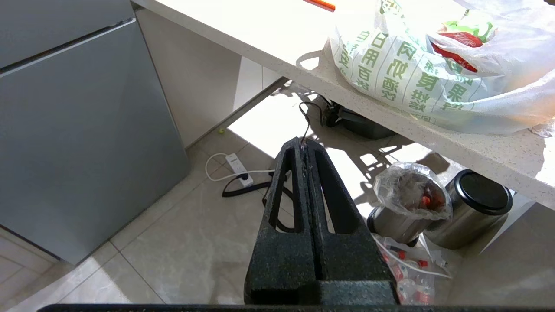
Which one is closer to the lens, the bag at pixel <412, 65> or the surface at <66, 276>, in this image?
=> bag at pixel <412, 65>
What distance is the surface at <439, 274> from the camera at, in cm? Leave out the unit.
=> 110.6
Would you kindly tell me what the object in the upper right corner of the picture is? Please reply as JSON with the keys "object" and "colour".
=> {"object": "plastic bag", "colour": "white with green printing"}
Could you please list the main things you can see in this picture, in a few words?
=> Black gripper, countertop, plastic bags, bins, power strip, cables, grey cabinet
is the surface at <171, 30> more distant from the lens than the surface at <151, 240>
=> Nope.
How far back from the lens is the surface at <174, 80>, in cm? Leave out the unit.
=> 115.7
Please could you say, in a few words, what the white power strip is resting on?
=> On the tiled floor
